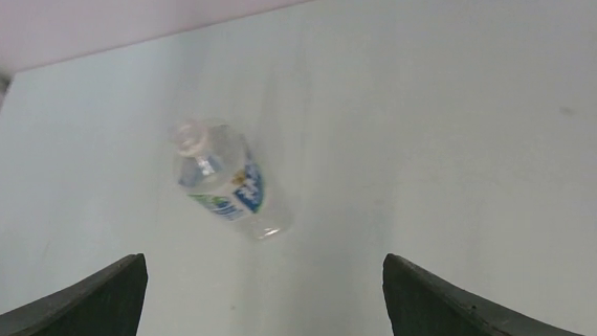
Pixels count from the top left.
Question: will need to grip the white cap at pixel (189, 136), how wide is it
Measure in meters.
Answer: 0.030

